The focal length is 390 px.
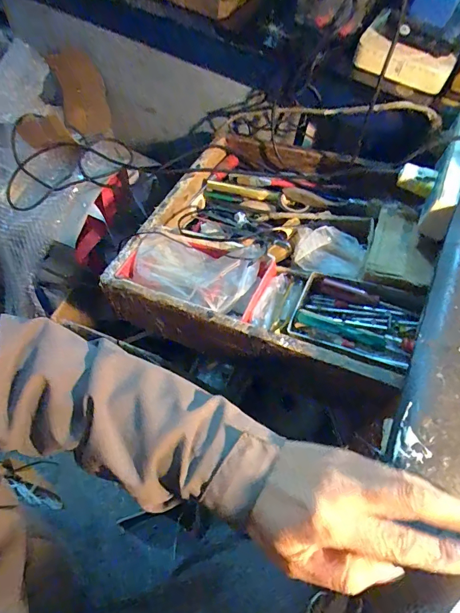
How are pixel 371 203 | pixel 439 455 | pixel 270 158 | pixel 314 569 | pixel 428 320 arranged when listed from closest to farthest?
pixel 314 569, pixel 439 455, pixel 428 320, pixel 371 203, pixel 270 158

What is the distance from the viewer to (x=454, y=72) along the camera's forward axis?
1.833ft

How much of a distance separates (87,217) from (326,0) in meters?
0.550

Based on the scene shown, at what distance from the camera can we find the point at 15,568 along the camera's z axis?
14.96 inches

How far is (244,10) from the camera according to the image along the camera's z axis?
626 mm

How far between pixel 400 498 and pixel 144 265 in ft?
1.474

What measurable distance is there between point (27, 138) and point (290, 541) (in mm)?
891

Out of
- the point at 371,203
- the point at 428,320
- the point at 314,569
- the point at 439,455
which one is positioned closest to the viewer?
the point at 314,569

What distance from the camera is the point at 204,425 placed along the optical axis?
27.8 cm

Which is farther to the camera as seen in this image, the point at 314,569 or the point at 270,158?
the point at 270,158

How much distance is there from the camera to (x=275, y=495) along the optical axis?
243mm

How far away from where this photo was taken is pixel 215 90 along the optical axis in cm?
71.9

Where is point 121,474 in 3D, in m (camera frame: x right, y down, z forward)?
(-0.076, 0.118, 0.270)

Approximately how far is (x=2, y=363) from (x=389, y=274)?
0.440 m

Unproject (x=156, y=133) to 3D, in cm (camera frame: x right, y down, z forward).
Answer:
(-16.0, -37.7, 84.0)

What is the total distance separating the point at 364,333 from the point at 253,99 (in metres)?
0.468

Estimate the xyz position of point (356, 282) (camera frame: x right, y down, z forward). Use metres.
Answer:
(0.171, -0.033, 0.524)

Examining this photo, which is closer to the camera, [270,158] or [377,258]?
[377,258]

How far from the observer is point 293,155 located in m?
0.709

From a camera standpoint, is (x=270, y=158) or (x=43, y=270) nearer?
(x=270, y=158)

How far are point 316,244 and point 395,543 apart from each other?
0.418m

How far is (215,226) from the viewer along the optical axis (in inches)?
26.27

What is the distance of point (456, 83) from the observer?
56.7 centimetres
